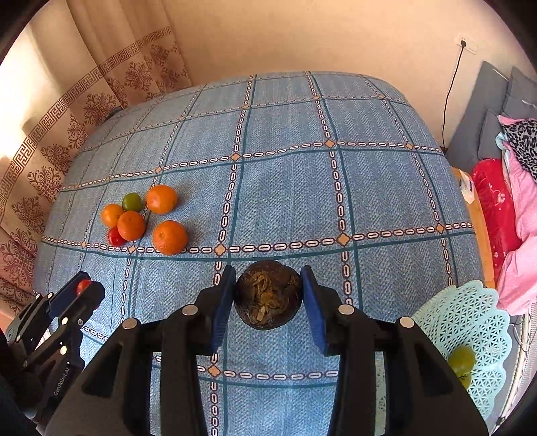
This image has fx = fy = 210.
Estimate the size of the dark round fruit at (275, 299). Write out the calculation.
True size ≈ 3.9 cm
Edges: (236, 282), (298, 309)
Size in pixels = √((298 − 236)² + (309 − 282)²) = 68 px
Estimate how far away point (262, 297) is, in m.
0.105
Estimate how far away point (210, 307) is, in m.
0.080
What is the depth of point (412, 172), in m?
0.214
